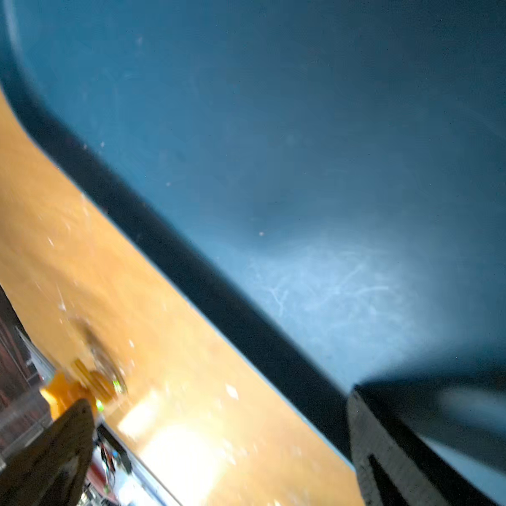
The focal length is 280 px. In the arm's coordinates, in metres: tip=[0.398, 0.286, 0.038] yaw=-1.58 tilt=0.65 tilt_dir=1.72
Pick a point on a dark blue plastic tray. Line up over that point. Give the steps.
Dark blue plastic tray: at (354, 165)
Spot straight below the gripper: (259, 357)
Offset right in the image: about 0.017 m
Offset up in the image: about 0.075 m
Image right, in the arm's axes = (cos(yaw), sin(yaw)) = (cos(-1.58), sin(-1.58)) = (-0.009, -1.000)
Image up, in the arm's axes = (-sin(yaw), cos(yaw)) = (1.000, -0.009)
Move = offset right * image right + offset up * image up = 0.017 * (-0.009, -1.000) + 0.075 * (1.000, -0.009) = (0.075, -0.018) m
New position = tip + move = (0.398, 0.286) + (0.075, -0.018) = (0.473, 0.268) m
Distance to move = sqrt(0.075^2 + (-0.018)^2) = 0.077 m
Already lined up (within 0.02 m)? 0.077 >= 0.02, so no
